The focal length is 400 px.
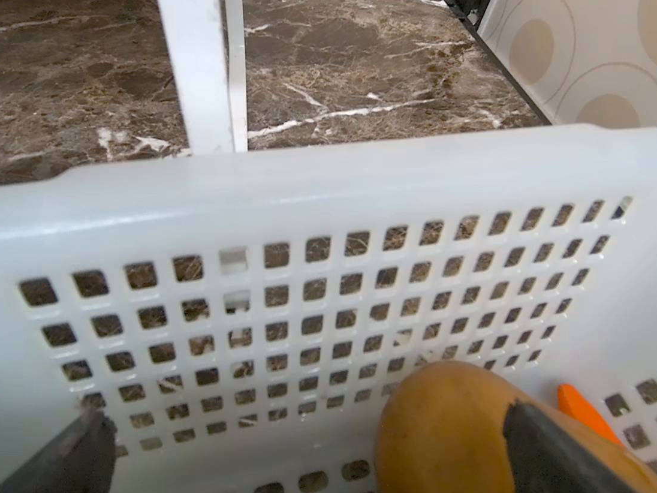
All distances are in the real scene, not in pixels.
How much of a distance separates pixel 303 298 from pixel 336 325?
2.1 cm

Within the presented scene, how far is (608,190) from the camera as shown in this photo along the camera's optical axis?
113 millimetres

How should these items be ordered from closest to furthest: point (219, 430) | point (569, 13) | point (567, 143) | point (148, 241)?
point (148, 241), point (567, 143), point (219, 430), point (569, 13)

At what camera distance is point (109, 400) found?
0.110m

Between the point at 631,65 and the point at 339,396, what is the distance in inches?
12.91

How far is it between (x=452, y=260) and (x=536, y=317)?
0.050 m

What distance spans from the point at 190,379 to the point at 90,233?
0.052 meters

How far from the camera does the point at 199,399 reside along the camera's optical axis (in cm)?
12.1

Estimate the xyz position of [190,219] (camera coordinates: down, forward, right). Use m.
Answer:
(-0.006, 0.083, -0.029)

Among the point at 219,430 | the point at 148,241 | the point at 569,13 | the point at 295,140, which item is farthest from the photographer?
the point at 569,13

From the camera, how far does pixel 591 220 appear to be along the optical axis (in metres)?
0.120

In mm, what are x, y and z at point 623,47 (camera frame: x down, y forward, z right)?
(-145, 306, 227)

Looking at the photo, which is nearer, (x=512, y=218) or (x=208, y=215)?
(x=208, y=215)

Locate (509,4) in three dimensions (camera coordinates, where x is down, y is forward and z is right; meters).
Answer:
(-0.238, 0.404, 0.189)

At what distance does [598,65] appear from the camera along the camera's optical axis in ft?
1.073

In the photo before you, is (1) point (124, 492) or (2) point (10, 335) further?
(1) point (124, 492)

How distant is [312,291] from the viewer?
0.359 ft

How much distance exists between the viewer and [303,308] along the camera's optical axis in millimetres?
108

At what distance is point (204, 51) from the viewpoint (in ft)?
0.268

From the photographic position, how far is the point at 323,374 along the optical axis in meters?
0.131

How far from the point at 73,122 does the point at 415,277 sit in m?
0.228

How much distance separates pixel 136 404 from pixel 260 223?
65 mm

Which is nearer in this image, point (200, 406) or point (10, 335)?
point (10, 335)
